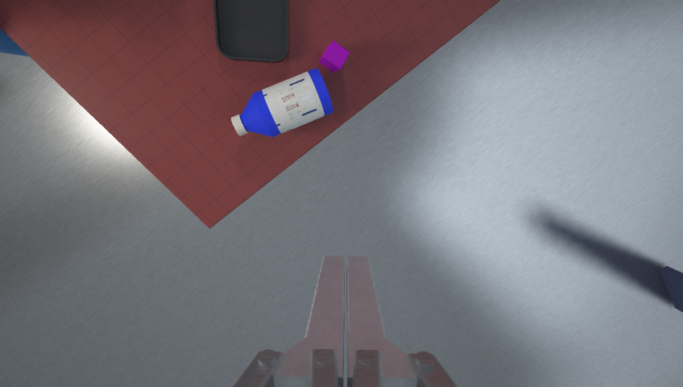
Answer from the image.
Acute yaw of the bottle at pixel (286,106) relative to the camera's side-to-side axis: 21 deg
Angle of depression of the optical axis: 70 deg
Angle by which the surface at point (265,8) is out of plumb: 90 deg
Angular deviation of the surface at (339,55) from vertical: 90 deg
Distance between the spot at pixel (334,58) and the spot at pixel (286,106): 94 mm
